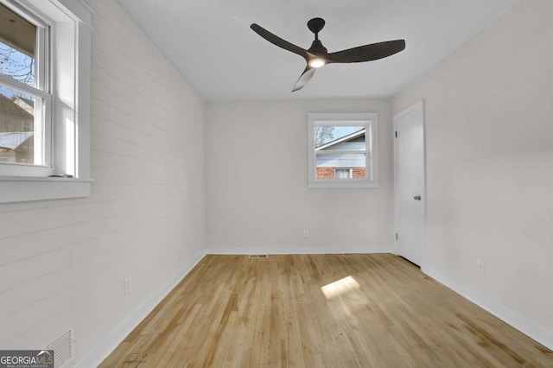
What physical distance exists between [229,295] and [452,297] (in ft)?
7.53

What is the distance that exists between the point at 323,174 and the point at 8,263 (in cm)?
374

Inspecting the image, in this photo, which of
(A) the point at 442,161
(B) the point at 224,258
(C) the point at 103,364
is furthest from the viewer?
(B) the point at 224,258

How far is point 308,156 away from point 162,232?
2520mm

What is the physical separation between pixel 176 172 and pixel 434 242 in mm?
3275

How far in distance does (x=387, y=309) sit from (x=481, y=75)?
2369 millimetres

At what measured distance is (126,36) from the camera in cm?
199

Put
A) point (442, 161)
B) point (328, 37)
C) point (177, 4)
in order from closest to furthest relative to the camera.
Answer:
point (177, 4), point (328, 37), point (442, 161)

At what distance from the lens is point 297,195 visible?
415cm

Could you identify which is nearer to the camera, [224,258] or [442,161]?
[442,161]

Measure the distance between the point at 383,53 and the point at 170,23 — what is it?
182 cm

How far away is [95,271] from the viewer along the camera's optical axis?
5.32 feet

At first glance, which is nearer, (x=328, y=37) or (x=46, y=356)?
(x=46, y=356)

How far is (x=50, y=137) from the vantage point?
1417 millimetres

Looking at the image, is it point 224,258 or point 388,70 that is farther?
point 224,258

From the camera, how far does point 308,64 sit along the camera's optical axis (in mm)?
2145

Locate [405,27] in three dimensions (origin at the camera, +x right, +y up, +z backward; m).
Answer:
(1.17, 1.42, -2.23)

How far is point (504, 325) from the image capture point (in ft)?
6.64

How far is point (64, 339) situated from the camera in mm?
1371

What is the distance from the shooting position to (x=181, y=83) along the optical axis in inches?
125

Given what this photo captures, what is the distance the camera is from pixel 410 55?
2738 millimetres

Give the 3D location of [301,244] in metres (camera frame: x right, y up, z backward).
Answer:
(0.41, -1.00, -4.13)

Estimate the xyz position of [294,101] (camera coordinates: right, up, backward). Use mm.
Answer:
(299, 1392, -4168)
